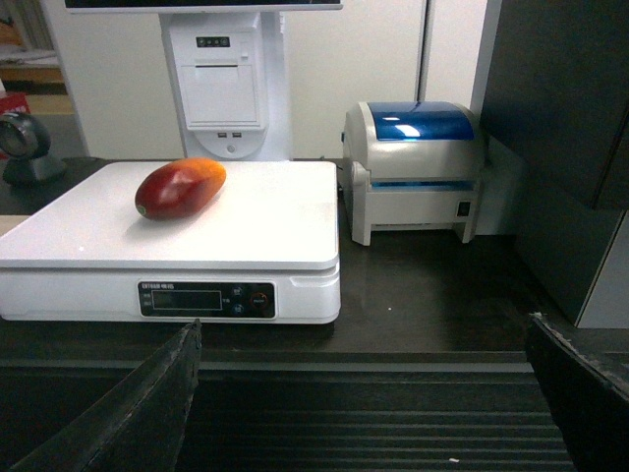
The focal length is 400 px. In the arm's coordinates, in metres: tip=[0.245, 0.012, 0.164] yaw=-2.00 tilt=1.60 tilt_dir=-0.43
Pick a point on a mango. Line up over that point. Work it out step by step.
Mango: at (180, 188)
Spot straight below the gripper: below the picture
Gap right in the picture ≈ -0.161 m
Gap up in the picture ≈ 0.313 m
Picture right, in the arm's axes = (cos(yaw), sin(yaw)) = (cos(-2.00), sin(-2.00)) = (-0.416, -0.909)
Picture up, in the arm's axes = (-sin(yaw), cos(yaw)) = (0.909, -0.416)
Move = gap right × picture right + gap up × picture up = -0.161 × (-0.416, -0.909) + 0.313 × (0.909, -0.416) = (0.351, 0.016) m
New position = tip + move = (0.245, 0.012) + (0.351, 0.016) = (0.596, 0.028) m
Distance to move = √(0.351² + 0.016²) = 0.351 m
Lined up to begin with (within 0.02 m)? 0.351 ≥ 0.02, so no
